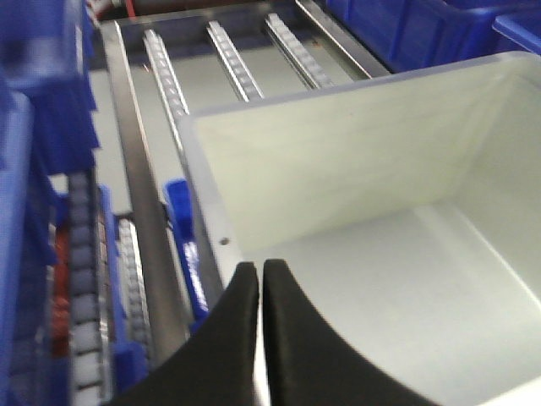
<question>Point to any bin.</question>
<answer>(338,169)</answer>
<question>depth of the point at (180,134)</question>
<answer>Roughly 350 mm</answer>
